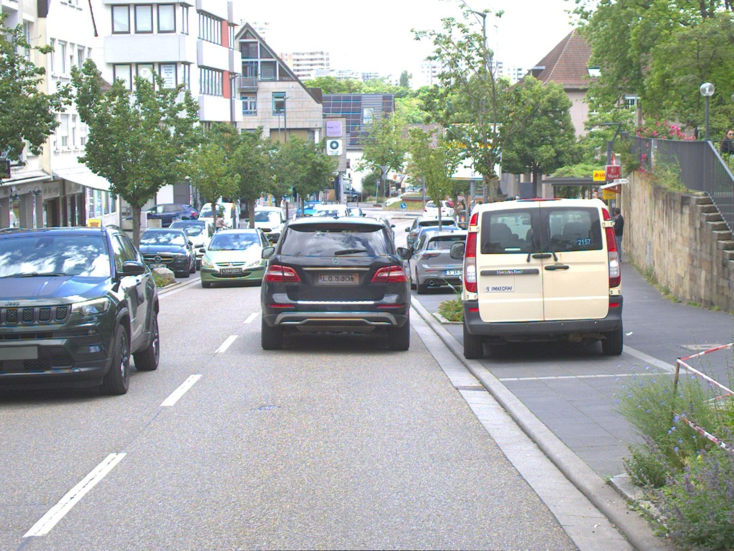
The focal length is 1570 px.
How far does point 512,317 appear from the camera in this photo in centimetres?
1793

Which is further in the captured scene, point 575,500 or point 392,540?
point 575,500

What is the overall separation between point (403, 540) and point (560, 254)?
10148 mm

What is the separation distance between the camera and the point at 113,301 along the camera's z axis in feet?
49.2

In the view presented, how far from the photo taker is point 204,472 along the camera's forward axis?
1028cm

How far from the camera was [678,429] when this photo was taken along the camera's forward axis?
926cm

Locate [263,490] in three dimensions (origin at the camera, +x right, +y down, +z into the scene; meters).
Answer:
(-0.62, 1.28, 9.42)

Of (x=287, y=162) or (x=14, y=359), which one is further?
(x=287, y=162)

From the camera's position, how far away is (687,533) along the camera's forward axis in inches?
288

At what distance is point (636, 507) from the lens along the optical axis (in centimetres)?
881

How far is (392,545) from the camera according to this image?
311 inches

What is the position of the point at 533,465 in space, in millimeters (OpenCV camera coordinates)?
(1135, 1285, 10716)

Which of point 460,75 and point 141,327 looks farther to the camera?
point 460,75

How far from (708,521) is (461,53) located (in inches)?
791

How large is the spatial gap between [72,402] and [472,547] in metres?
7.48

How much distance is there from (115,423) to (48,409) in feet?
4.93

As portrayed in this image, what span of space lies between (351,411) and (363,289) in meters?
5.55

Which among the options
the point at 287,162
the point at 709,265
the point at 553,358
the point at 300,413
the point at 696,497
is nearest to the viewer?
the point at 696,497

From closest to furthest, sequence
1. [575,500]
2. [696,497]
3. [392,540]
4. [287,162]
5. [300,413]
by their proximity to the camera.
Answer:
[696,497], [392,540], [575,500], [300,413], [287,162]

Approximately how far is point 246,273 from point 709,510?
34.6m

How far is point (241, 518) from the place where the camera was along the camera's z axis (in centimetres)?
853

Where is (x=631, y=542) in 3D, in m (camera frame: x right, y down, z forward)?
(1.36, 1.36, 8.09)

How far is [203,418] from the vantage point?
1318 cm
